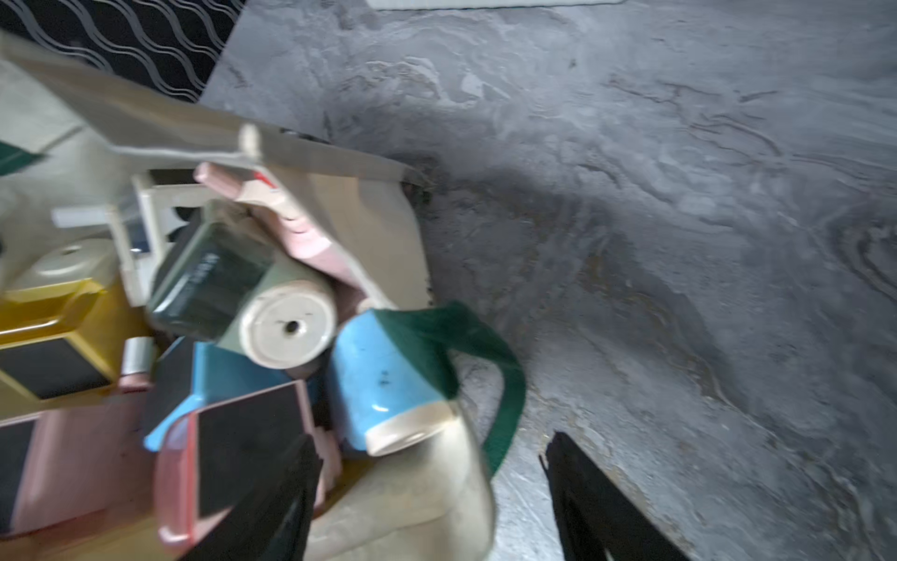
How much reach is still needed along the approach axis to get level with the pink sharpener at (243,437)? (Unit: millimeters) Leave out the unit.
42
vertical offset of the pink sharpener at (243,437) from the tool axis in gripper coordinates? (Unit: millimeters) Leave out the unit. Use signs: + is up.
-49
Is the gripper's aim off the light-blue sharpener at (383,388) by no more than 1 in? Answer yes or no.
no
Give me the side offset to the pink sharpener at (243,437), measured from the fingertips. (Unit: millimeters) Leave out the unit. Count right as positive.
-97
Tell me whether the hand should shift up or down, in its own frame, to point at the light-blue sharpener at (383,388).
down
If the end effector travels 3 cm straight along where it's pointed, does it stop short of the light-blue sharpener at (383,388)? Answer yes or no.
yes
